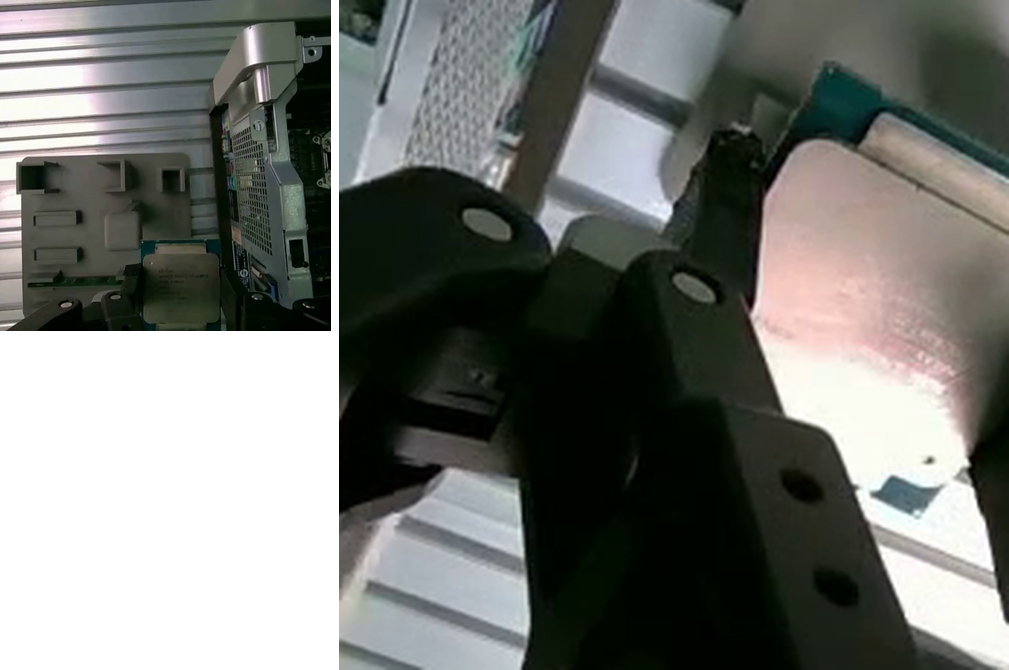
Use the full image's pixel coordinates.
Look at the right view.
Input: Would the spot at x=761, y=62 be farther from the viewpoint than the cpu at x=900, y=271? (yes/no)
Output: yes
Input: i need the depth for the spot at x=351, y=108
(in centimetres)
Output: The spot at x=351, y=108 sits about 18.5 cm away.
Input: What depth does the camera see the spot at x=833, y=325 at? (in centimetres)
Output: Roughly 14.3 cm from the viewpoint.
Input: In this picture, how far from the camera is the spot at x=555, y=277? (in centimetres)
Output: Depth: 11.3 cm.
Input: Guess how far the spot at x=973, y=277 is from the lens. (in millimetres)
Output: 143 mm or so.
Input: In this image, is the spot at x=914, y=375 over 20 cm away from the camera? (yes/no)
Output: no
